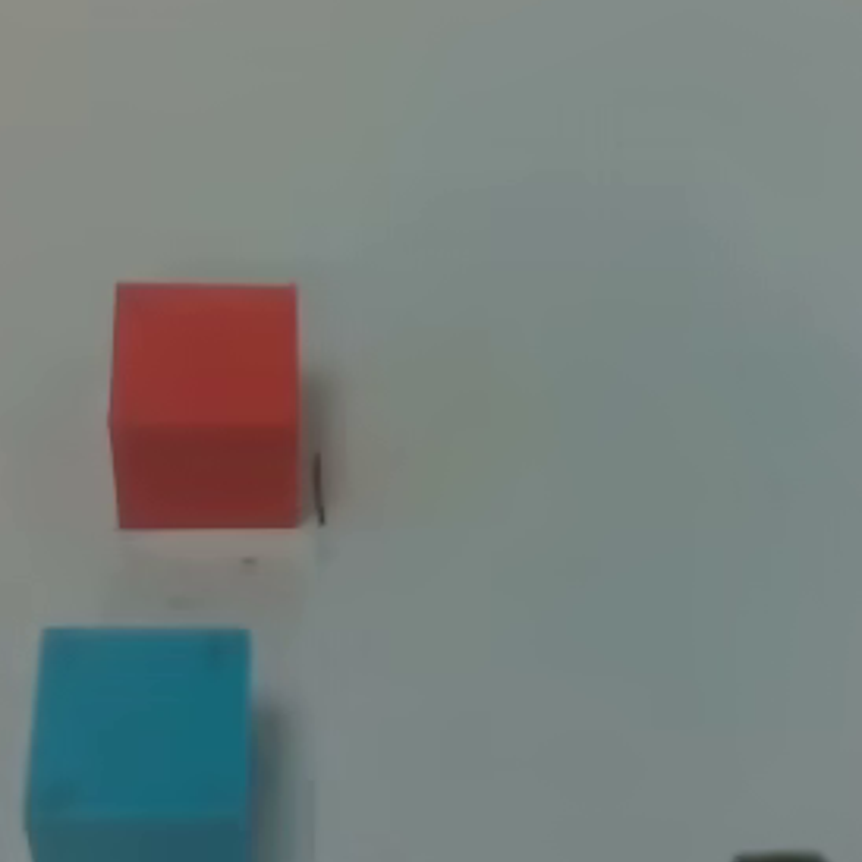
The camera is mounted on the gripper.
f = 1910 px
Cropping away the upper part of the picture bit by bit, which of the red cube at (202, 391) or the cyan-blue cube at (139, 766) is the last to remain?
the cyan-blue cube
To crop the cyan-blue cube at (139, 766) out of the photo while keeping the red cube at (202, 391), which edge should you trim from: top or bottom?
bottom
